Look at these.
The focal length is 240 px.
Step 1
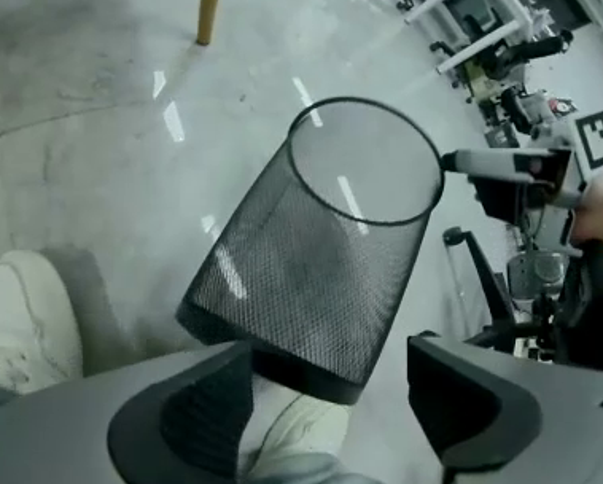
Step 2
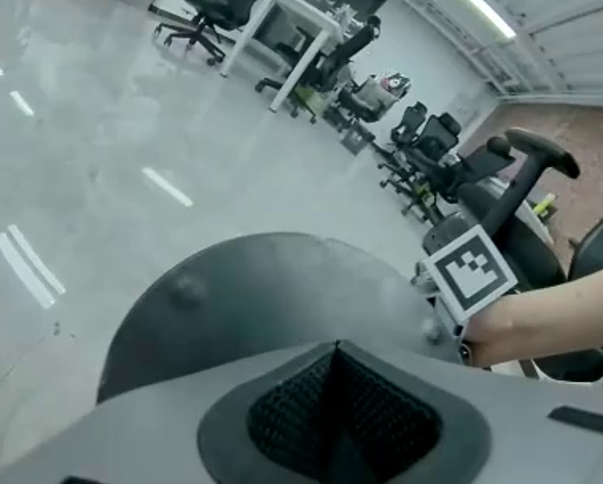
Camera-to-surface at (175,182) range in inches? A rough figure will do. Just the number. 22
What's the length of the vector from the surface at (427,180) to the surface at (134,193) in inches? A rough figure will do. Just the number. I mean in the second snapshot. 79
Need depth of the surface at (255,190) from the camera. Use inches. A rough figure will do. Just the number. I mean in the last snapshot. 29
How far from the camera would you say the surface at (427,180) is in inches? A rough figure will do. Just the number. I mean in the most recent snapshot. 72
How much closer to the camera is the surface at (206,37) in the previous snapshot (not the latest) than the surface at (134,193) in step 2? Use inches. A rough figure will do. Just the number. 5
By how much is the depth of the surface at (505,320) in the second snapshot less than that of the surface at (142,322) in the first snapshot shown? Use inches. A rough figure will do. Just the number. 3
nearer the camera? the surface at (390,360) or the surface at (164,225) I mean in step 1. surface at (164,225)
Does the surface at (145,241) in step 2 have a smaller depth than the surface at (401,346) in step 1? yes
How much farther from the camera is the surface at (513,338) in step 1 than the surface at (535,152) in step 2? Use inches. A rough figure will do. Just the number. 7
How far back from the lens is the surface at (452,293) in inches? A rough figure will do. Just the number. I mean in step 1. 26
